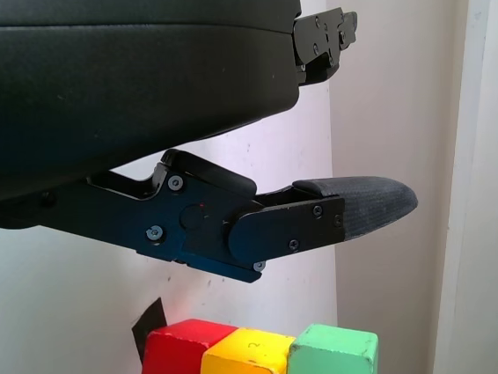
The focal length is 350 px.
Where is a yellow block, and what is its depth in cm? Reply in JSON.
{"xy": [245, 364], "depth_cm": 18.5}
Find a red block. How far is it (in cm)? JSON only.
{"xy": [175, 348], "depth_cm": 20.2}
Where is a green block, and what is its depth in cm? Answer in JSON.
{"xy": [314, 360], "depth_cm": 18.1}
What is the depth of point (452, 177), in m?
0.510
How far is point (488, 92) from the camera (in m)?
0.479
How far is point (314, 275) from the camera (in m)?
0.553
